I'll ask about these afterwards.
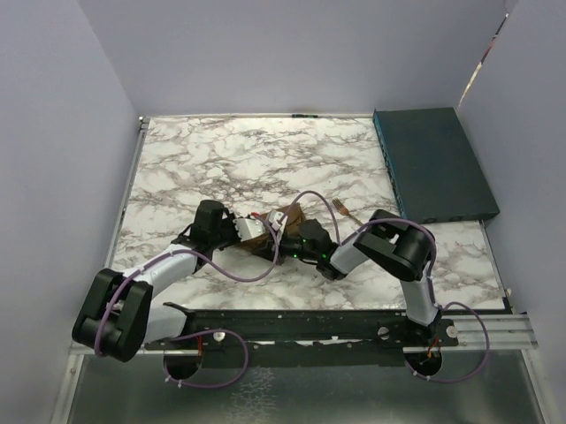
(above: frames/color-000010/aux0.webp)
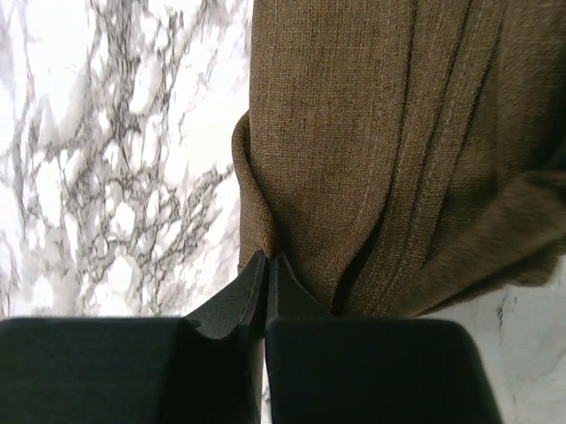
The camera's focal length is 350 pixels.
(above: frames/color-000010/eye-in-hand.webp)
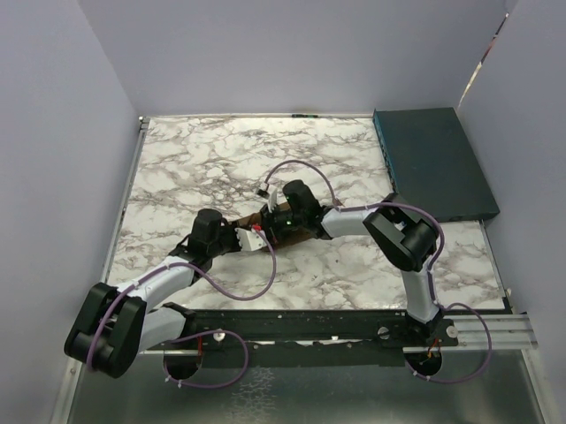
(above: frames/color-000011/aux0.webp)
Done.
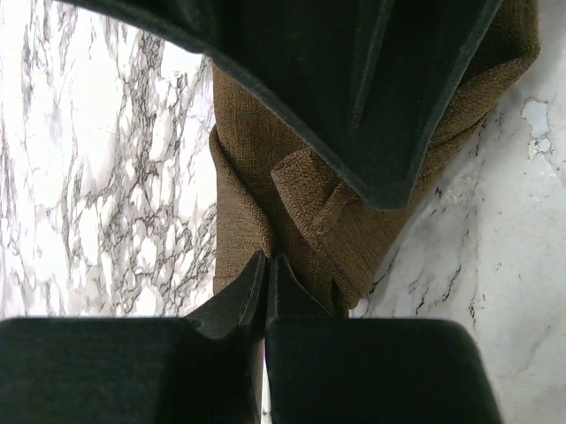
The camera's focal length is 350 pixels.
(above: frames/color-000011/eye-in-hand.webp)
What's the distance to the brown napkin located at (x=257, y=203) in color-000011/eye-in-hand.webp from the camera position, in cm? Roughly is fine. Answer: 15
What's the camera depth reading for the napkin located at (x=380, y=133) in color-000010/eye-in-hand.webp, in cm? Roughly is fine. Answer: 13
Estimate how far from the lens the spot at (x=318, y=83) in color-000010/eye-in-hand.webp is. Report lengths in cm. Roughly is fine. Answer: 14
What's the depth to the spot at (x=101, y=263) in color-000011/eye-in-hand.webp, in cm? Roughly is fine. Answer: 32
